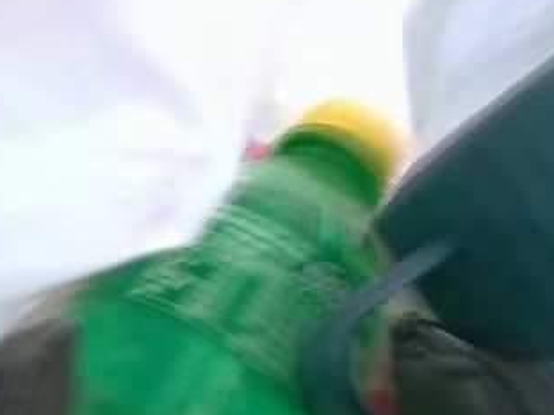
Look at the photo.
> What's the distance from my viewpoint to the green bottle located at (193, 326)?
That's 0.113 meters.
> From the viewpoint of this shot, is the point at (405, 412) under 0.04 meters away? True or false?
false
